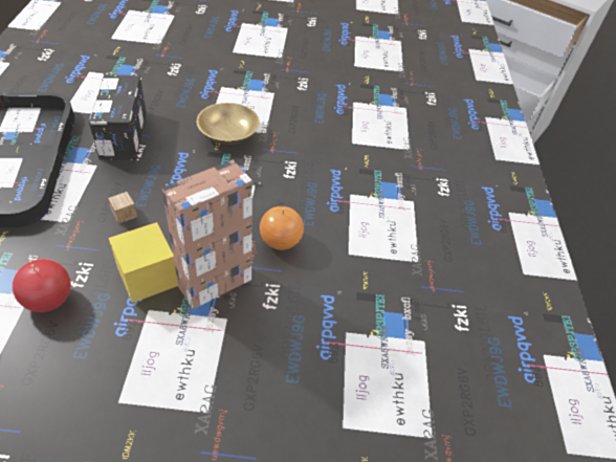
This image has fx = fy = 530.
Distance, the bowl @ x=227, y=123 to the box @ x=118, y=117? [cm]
19.5cm
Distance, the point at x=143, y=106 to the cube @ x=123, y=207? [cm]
24.2cm
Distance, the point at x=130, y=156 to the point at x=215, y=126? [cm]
15.7cm
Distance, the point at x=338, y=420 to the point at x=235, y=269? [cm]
22.2cm
